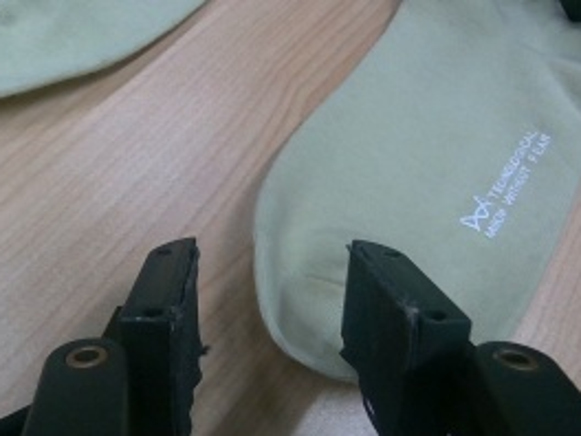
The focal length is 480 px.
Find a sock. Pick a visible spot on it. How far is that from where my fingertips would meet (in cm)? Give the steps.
Where the fingertips would meet: pixel (269, 296), depth ≈ 11.4 cm
Sock: pixel (432, 164), depth ≈ 14.2 cm
Forward = object depth − fingertip depth = 14.2 − 11.4 = 2.8 cm
Right of the fingertips ≈ 5.1 cm
Down from the fingertips ≈ -3.8 cm
Straight-line distance = √(forward² + right² + down²) = √(2.8² + 5.1² + (-3.8)²) = 6.9 cm
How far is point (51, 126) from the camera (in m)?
0.134
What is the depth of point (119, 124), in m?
0.137
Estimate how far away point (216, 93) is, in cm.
14.6
